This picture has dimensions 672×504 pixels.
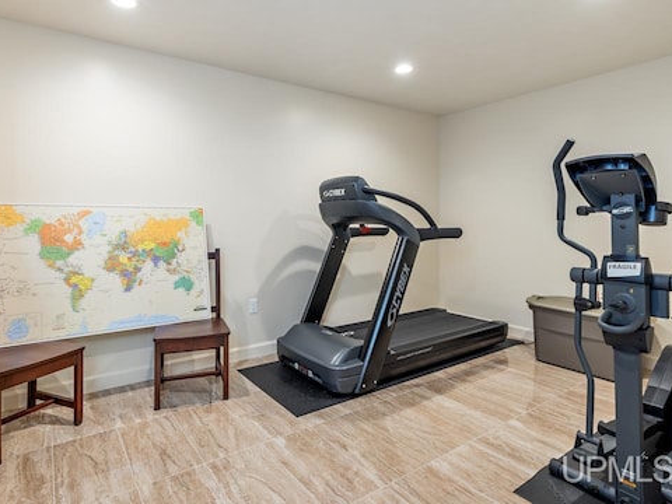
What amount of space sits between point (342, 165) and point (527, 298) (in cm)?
220

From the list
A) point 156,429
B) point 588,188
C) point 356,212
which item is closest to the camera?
point 588,188

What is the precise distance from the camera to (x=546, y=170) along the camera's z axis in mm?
4030

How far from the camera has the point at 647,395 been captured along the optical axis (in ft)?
7.07

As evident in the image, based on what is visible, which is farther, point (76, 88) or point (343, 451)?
point (76, 88)

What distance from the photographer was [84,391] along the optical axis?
2710 millimetres

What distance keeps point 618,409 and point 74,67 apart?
11.8 ft

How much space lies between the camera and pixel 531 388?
9.91 ft

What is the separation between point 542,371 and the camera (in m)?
3.37

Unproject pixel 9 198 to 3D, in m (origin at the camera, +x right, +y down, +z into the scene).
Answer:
(-2.09, -0.34, 2.42)

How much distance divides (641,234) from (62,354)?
4.32 metres

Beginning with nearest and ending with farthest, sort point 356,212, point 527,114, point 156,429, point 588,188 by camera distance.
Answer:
point 588,188, point 156,429, point 356,212, point 527,114

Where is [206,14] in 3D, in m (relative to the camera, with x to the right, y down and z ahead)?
(-0.80, -1.45, 2.41)

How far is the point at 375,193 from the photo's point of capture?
115 inches

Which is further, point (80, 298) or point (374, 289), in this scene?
point (374, 289)

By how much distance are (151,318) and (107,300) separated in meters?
0.32

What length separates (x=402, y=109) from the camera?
4.58 metres

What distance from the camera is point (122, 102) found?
2.80 meters

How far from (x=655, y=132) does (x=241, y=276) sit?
3.54 m

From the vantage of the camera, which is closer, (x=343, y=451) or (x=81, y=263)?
(x=343, y=451)

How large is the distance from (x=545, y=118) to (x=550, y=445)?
3063 mm

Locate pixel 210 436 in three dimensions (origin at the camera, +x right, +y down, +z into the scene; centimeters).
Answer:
(-72, 104, 224)

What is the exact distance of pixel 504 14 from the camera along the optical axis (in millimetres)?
2560
